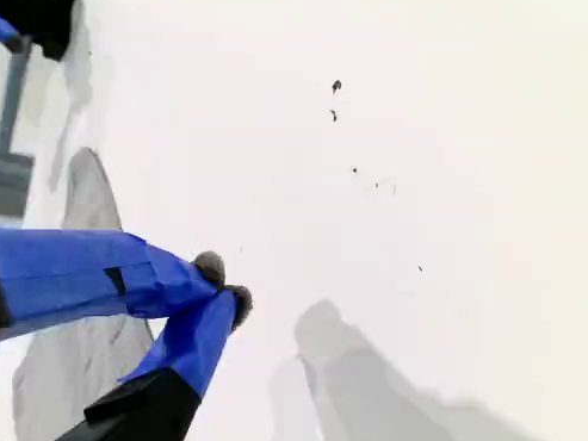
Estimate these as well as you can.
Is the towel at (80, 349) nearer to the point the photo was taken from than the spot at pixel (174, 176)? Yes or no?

no

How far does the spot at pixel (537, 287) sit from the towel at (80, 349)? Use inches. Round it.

11 inches

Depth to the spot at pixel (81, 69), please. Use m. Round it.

0.43 metres

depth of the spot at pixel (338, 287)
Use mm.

143 millimetres

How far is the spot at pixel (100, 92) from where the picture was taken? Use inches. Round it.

15 inches

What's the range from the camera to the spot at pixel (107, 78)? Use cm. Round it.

36 centimetres

